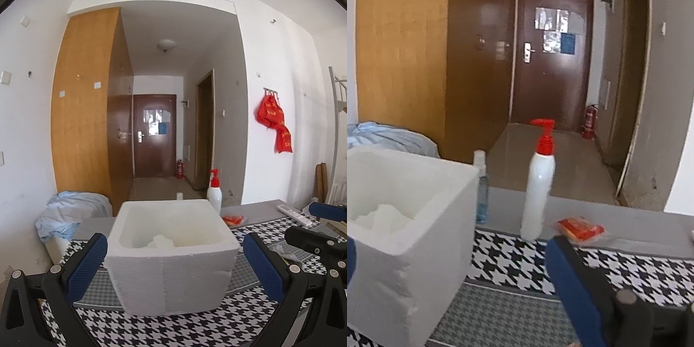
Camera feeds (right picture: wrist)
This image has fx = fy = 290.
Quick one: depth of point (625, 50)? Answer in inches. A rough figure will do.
96 inches

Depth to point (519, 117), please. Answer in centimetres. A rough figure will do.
395 centimetres

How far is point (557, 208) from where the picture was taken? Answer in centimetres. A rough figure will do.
58 centimetres

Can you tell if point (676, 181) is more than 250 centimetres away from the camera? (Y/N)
N

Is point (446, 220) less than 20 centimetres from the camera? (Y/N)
N

